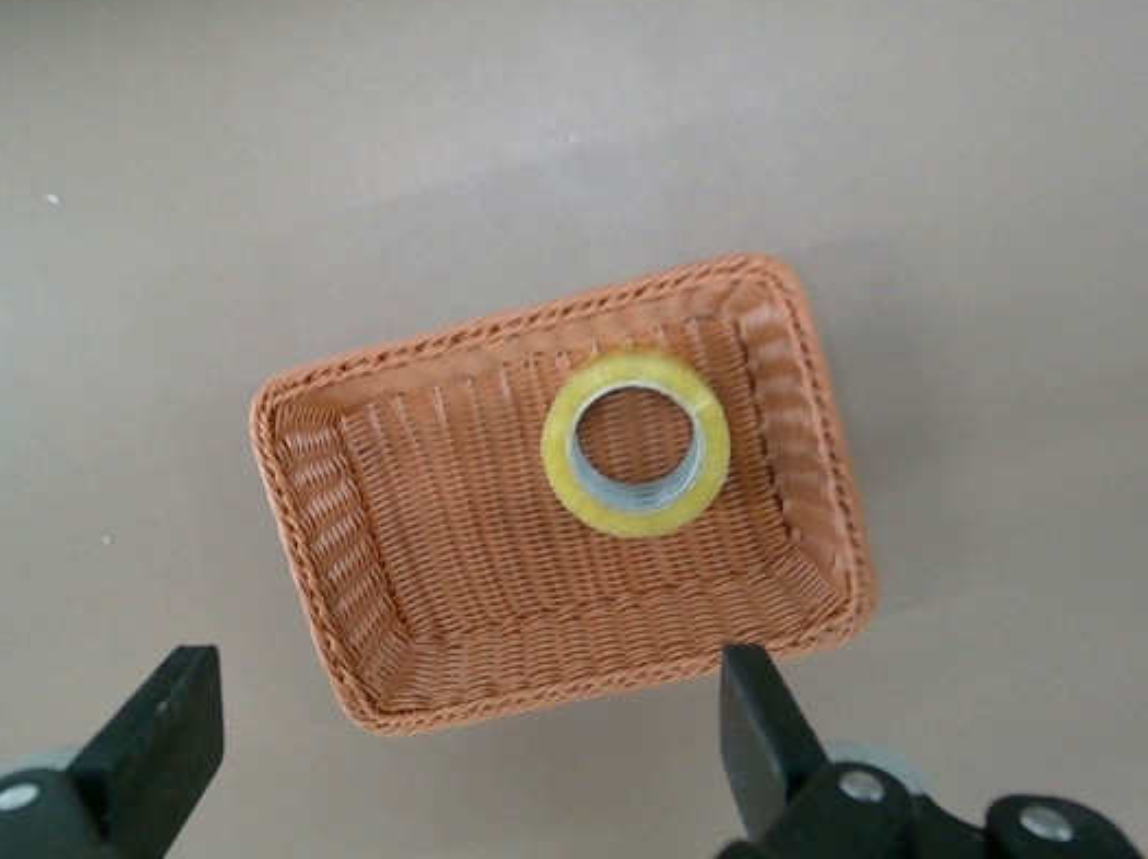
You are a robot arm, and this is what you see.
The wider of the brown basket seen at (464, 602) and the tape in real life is the brown basket.
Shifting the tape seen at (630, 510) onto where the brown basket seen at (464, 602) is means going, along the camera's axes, 4.2 inches to the left, 3.1 inches down and 2.8 inches forward.
